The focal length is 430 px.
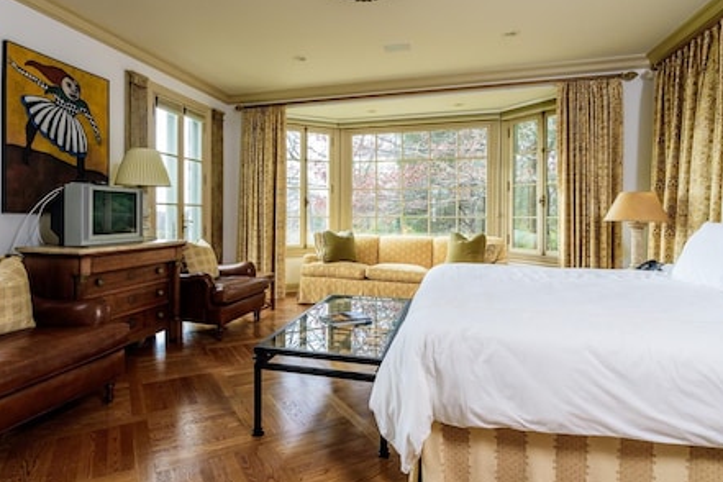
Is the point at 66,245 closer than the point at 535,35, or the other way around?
the point at 66,245

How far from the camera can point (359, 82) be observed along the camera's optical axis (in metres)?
4.69

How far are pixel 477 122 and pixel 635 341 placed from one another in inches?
185

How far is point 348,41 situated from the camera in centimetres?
352

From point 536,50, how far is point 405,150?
2.40 meters

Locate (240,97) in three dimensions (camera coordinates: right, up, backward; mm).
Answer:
(-1496, 1756, -5083)

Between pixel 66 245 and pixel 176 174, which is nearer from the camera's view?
pixel 66 245

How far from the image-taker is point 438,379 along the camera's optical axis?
59.0 inches

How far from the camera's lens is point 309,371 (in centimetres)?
194

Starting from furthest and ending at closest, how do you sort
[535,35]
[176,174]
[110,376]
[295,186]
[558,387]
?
1. [295,186]
2. [176,174]
3. [535,35]
4. [110,376]
5. [558,387]

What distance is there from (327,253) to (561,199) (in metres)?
2.58

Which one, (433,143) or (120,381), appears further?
(433,143)

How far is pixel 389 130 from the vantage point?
5.97 m

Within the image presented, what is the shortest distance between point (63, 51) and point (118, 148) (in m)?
0.82

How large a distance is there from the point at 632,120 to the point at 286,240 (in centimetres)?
382

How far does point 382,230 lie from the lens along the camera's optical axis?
6154mm

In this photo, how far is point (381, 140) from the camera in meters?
6.05

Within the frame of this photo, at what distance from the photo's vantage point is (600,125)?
4.26 meters

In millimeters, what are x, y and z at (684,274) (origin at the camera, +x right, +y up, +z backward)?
(1669, -163, -2443)

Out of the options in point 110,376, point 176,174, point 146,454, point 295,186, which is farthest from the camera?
point 295,186

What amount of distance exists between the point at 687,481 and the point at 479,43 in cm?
322

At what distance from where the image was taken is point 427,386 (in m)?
1.49

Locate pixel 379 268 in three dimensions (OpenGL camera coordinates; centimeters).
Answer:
(18, -29, -505)
